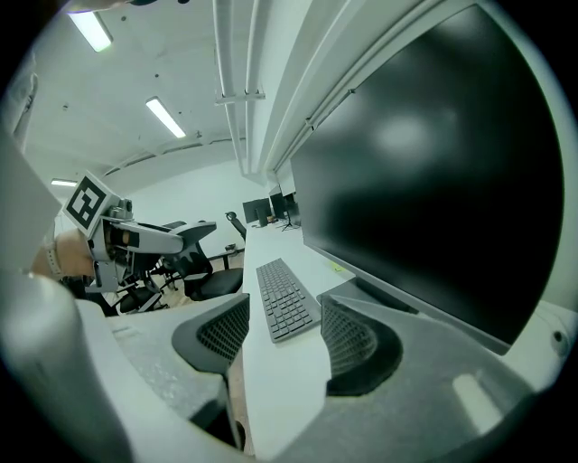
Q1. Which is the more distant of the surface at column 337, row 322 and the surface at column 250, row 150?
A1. The surface at column 250, row 150, by depth.

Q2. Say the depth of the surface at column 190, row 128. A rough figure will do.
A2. That's 2.0 m.

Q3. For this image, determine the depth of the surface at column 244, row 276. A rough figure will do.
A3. Close to 0.6 m.

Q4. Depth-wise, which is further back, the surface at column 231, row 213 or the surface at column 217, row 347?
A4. Looks like the surface at column 231, row 213.

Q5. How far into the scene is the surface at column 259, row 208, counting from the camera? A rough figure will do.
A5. Looks like 2.1 m.

